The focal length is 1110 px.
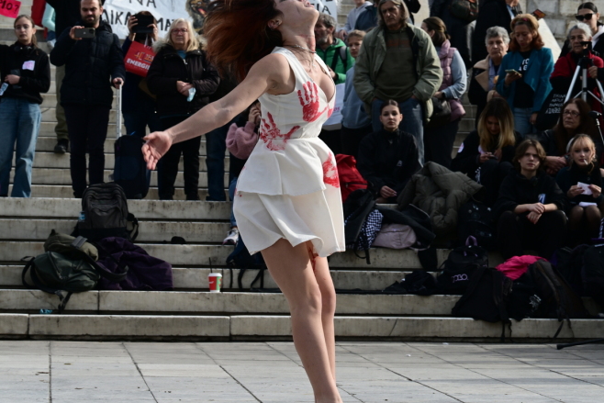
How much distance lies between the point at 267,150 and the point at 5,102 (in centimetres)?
716

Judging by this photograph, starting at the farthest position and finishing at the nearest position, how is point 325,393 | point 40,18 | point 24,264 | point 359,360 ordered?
1. point 40,18
2. point 24,264
3. point 359,360
4. point 325,393

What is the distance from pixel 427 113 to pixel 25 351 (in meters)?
5.20

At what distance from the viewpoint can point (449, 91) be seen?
11938 millimetres

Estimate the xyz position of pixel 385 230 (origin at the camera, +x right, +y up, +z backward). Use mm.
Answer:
(780, -276, -10485)

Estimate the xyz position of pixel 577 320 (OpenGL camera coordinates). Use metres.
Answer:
(2.36, -1.02, -9.59)

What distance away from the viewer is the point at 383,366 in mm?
7711

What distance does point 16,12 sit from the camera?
12492mm

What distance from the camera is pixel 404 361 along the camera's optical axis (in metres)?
8.10

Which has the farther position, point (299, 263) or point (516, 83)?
point (516, 83)

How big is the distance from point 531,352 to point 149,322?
3.07 m

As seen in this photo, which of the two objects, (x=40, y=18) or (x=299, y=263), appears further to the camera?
(x=40, y=18)

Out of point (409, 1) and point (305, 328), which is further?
point (409, 1)

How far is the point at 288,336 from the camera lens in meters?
9.23

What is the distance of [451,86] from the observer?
12032mm

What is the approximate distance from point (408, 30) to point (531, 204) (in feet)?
7.81

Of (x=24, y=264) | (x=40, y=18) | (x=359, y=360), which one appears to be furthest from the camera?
(x=40, y=18)

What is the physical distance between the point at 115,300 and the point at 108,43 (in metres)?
3.19

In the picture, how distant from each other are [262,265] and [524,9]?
9587mm

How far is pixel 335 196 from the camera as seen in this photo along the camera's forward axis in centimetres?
484

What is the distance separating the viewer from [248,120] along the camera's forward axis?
430 inches

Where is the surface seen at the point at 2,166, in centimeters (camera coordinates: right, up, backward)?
(-303, 35, -1121)

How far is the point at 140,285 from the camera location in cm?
963
